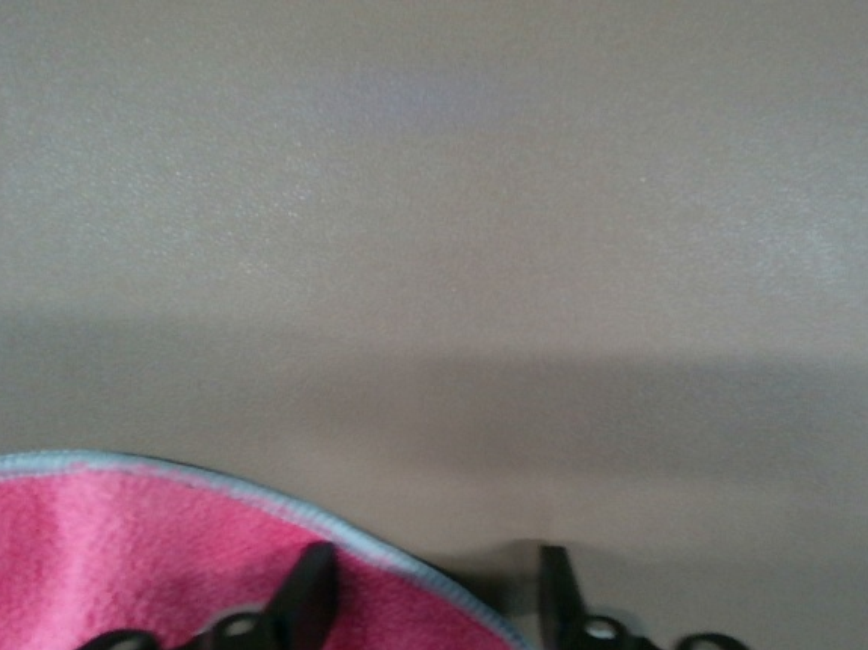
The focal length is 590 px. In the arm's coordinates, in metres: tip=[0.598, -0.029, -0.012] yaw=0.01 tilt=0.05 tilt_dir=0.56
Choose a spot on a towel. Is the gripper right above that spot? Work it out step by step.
Towel: at (110, 542)
Spot straight below the gripper: (440, 576)
Offset right in the image ≈ -0.081 m
Offset up in the image ≈ 0.018 m
Image right, in the arm's axes = (cos(yaw), sin(yaw)) = (cos(0.01), sin(0.01)) = (1.000, 0.010)
Image up, in the arm's axes = (-sin(yaw), cos(yaw)) = (-0.010, 1.000)
Move = offset right * image right + offset up * image up = -0.081 * (1.000, 0.010) + 0.018 * (-0.010, 1.000) = (-0.081, 0.017) m
New position = tip + move = (0.598, -0.029) + (-0.081, 0.017) = (0.517, -0.012) m
Length of the move = sqrt((-0.081)^2 + 0.017^2) = 0.083 m
Lined up (within 0.02 m)? 0.083 >= 0.02, so no
